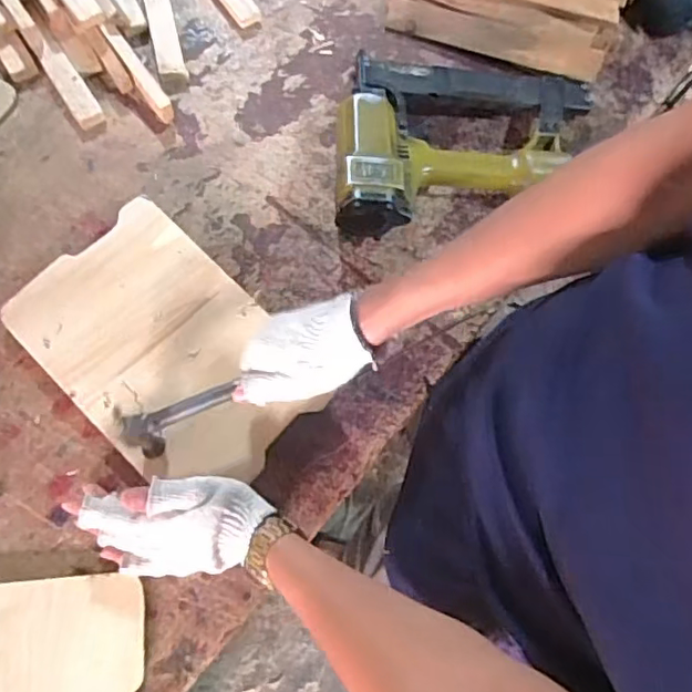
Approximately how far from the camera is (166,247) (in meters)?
0.619

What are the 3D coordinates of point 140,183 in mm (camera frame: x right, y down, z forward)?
(-221, -174, 672)

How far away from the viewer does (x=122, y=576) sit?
1.830 ft

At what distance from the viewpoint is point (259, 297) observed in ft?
2.141

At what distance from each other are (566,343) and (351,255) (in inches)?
13.04

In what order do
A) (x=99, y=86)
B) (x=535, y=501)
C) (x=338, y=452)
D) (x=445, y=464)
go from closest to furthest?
(x=535, y=501)
(x=445, y=464)
(x=338, y=452)
(x=99, y=86)

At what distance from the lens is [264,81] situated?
2.361 feet

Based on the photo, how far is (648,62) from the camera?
0.770m

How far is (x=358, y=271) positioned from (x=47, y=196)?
33.5 centimetres

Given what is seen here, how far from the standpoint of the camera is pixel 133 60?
682 mm

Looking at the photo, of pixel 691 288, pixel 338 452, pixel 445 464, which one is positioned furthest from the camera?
pixel 338 452

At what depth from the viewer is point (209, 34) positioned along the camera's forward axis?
729 mm

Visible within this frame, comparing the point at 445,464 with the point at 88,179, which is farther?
the point at 88,179

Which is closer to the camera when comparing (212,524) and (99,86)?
(212,524)

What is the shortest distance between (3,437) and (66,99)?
0.367 metres

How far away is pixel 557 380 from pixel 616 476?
0.235 ft

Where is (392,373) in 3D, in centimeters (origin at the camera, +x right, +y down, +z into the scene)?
(4.5, 2.7, 64.9)

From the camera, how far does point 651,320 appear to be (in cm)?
33.3

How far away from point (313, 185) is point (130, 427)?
32.5cm

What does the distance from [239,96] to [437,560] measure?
0.531 meters

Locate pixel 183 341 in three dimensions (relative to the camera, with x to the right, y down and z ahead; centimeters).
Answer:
(-15.6, -0.5, 60.6)

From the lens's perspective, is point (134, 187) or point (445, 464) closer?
point (445, 464)

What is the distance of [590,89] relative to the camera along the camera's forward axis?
29.65 inches
